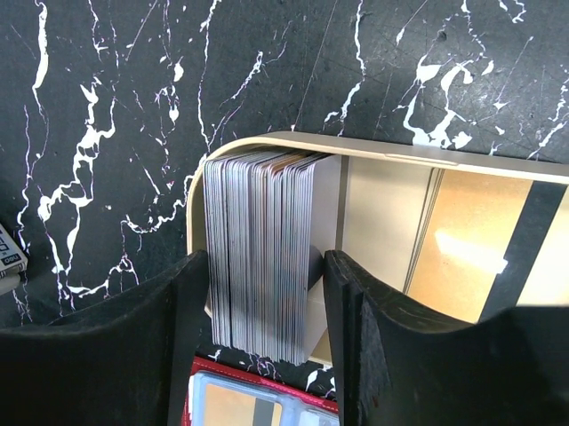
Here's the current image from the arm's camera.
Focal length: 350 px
Prompt: What is the depth value of the spot at column 532, row 97? Roughly is fine. Reply in plain English.
Response: The spot at column 532, row 97 sits 14 cm from the camera.

Prompt: Guess how far the spot at column 359, row 55 is from the lens. Roughly is fine. Reply in plain English.
Response: In this image, the depth of the spot at column 359, row 55 is roughly 16 cm.

Prompt: The spot at column 383, row 140 is how far from the camera? Roughly is fine. Reply in plain English.
Response: The depth of the spot at column 383, row 140 is 17 cm.

Prompt: Find how much deeper the spot at column 248, row 370 is than the spot at column 92, row 31 in this image. Roughly is fine. Reply in plain English.
Response: Depth-wise, the spot at column 248, row 370 exceeds the spot at column 92, row 31 by 5 cm.

